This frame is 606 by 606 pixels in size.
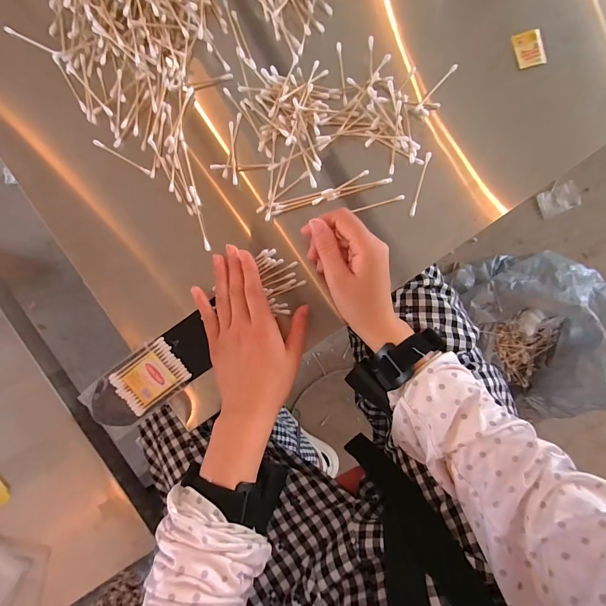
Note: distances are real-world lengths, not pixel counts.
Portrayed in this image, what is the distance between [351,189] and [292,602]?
400 mm

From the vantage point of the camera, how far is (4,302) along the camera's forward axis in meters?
0.39

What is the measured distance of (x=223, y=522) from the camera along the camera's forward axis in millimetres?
253

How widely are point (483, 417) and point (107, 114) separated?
0.48 metres

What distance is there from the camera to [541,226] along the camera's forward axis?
2.758ft

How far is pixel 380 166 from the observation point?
361 millimetres

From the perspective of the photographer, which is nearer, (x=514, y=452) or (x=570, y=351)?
(x=514, y=452)

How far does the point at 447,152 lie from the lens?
356mm

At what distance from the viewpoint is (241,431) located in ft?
0.95

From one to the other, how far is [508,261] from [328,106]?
679mm

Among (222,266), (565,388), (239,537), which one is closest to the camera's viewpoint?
(239,537)

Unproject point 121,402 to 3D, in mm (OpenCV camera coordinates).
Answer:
(-196, 107, 356)

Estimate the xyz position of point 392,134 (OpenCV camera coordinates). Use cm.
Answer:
(9.5, -18.0, 35.1)

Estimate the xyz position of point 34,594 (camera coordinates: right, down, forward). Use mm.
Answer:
(-308, 335, 378)

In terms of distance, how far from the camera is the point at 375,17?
1.175 feet

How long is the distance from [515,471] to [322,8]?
0.48 meters

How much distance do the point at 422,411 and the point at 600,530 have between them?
12.6 centimetres

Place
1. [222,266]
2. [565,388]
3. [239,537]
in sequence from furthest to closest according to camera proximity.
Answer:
[565,388] > [222,266] > [239,537]

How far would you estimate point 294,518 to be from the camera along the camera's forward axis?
0.35m

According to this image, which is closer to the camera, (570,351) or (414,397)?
(414,397)

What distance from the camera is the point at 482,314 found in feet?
2.30

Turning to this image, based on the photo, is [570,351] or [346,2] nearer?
[346,2]

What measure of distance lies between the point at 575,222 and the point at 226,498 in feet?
3.37
